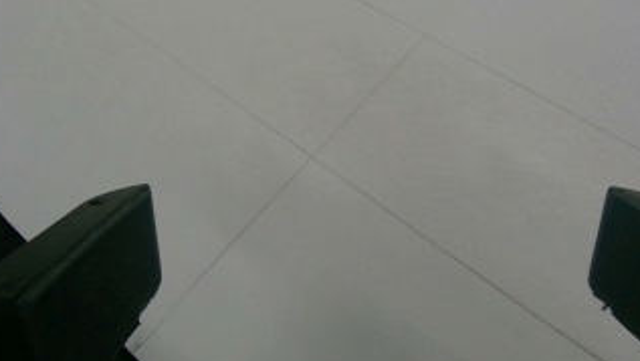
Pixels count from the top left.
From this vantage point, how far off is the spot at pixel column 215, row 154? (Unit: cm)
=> 21.1 centimetres
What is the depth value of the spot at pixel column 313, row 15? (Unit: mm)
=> 244 millimetres
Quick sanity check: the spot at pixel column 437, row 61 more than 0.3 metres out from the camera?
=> no
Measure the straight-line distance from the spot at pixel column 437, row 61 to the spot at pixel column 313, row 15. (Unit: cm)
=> 7.4 centimetres
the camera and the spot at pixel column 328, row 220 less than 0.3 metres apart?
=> yes
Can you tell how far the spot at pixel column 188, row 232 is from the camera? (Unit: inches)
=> 7.7 inches
